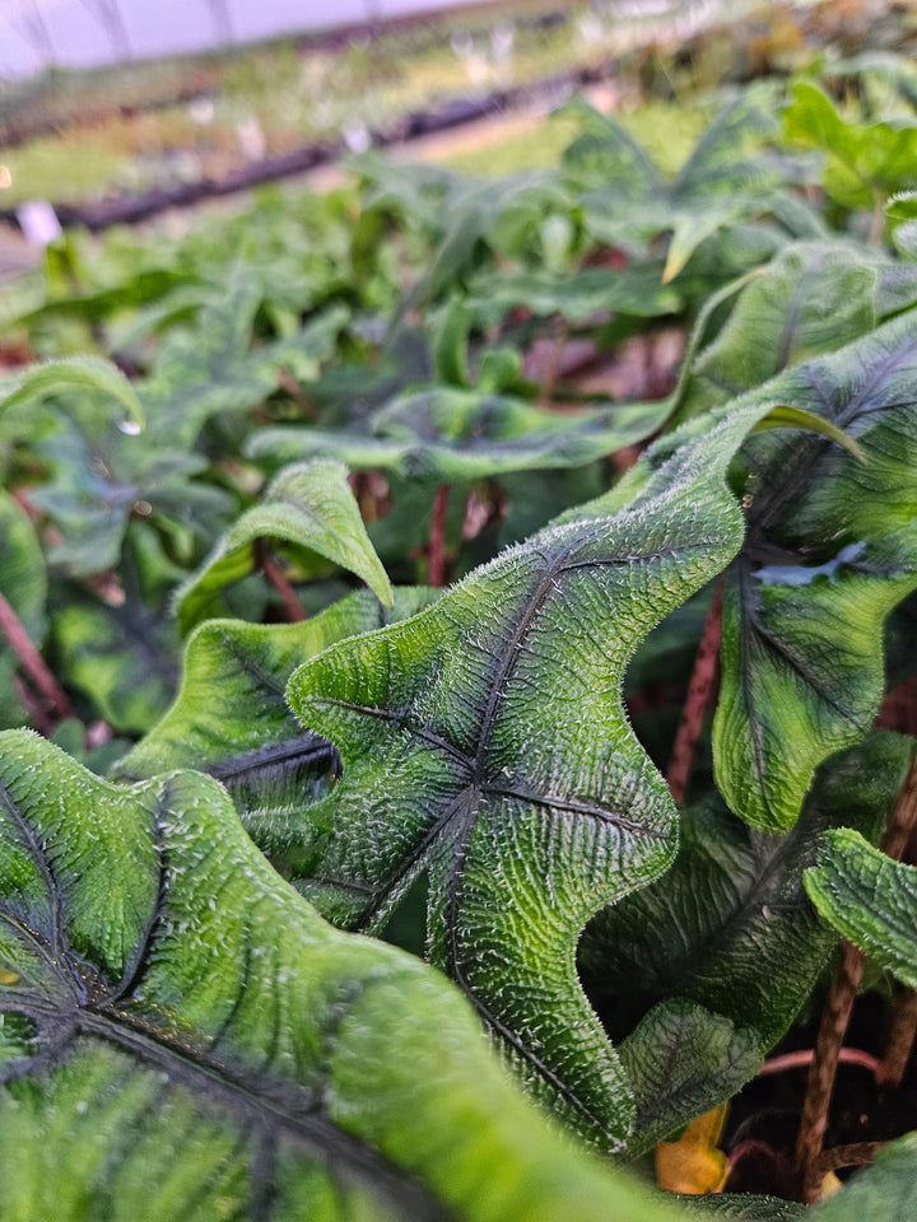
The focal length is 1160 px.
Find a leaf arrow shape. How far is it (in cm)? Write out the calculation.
Pixel: (522, 758)
Edge pixels: (471, 997), (696, 427)
Span in the image = sqrt((696 - 471)^2 + (997 - 427)^2) = 613 px
Physical span ≈ 10.9 cm
Depth = focal length * physical span / span in the image = 1160 * 10.9 / 613 = 20.6 cm
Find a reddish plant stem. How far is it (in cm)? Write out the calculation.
Pixel: (827, 1069)
Edge pixels: (801, 1197), (850, 945)
Span in the image = sqrt((850 - 801)^2 + (1197 - 945)^2) = 257 px
Physical span ≈ 5.0 cm
Depth = focal length * physical span / span in the image = 1160 * 5.0 / 257 = 22.6 cm
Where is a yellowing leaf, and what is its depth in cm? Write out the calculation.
Pixel: (694, 1157)
Edge pixels: (673, 1192), (726, 1105)
Span in the image = sqrt((726 - 673)^2 + (1192 - 1105)^2) = 102 px
Physical span ≈ 2.0 cm
Depth = focal length * physical span / span in the image = 1160 * 2.0 / 102 = 22.7 cm
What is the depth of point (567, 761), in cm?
20.1
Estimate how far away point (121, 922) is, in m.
0.183
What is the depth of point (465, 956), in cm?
19.4
